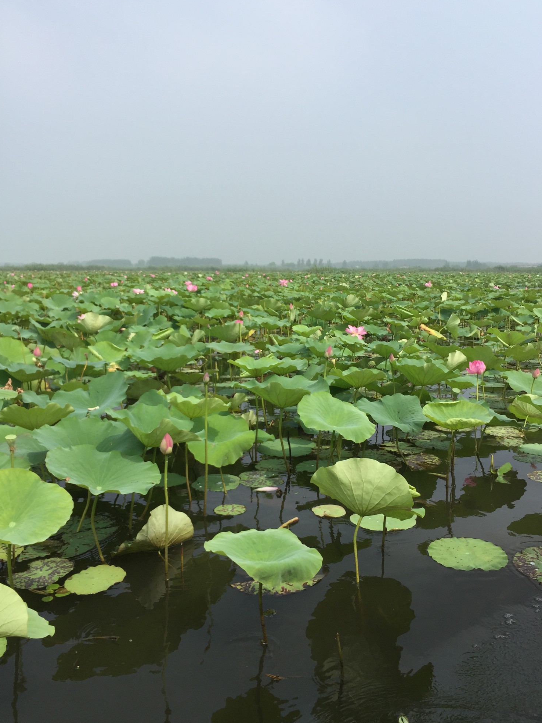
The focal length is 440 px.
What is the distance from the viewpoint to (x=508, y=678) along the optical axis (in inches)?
39.1

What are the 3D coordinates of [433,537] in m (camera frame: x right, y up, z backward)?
(0.57, -0.62, -1.56)

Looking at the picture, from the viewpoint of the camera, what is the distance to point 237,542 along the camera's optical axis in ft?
3.48

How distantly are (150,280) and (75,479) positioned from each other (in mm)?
12705

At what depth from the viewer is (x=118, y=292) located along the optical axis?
804cm

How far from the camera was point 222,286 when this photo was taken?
932cm

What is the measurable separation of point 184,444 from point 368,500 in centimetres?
117

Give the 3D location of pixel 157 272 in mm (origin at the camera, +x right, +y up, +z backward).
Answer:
(-7673, 6017, -30009)

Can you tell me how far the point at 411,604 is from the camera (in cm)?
123

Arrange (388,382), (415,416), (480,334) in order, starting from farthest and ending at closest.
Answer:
(480,334) > (388,382) > (415,416)

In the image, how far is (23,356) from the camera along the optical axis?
9.24ft

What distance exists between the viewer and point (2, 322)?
5.00 meters

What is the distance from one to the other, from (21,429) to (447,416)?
1.69 m

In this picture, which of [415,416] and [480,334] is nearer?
[415,416]

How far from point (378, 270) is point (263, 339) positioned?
109ft

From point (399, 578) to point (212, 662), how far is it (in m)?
0.61

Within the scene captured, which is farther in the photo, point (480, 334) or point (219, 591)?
point (480, 334)

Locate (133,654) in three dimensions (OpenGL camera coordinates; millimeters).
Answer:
(-327, -693, -1056)

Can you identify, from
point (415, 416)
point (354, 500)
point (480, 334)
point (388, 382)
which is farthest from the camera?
point (480, 334)

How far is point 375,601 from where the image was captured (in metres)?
1.24

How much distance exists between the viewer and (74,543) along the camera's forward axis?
1507 millimetres

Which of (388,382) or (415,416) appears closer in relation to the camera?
(415,416)

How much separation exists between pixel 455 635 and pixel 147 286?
8505 millimetres
